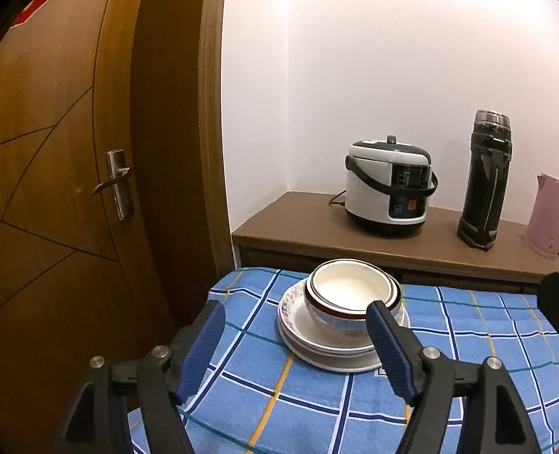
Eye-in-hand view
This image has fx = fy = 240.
Question: Compute the depth of point <430, 264> in camera coordinates. Report lengths in centimetres.
Answer: 40.5

Question: camera to the blue-checked cloth at <472, 339> longer than camera to point <270, 434>? Write 1 for yes and 0 for no.
Answer: 1

Question: What's the distance from my viewpoint to point <308, 387>? Report lengths in centimetres.
Answer: 23.7

Question: Which one is less deep in the scene, point <227, 290> or point <414, 120>?
Answer: point <227, 290>

Question: how far is point <308, 387> from the blue-checked cloth at <472, 339> in real life
Report lengths in centimetres.
Answer: 27.4

Question: Who is nearer to the camera, point <261, 183> or point <366, 343>?
Answer: point <366, 343>

Question: How far does point <270, 434> sit from point <430, 264>? Report lengths in centimetres.
Answer: 41.4

